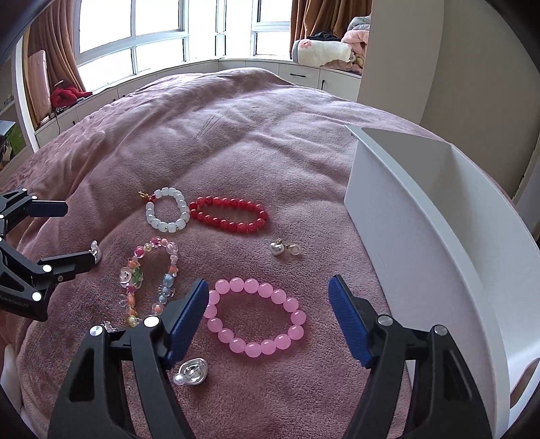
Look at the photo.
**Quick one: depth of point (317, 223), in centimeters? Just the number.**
20.8

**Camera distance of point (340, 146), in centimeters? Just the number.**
32.4

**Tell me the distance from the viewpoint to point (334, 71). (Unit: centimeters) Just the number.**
110.6

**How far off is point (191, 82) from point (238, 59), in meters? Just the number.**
1.485

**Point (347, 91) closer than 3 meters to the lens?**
Yes

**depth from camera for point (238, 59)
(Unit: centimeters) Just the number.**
141.7

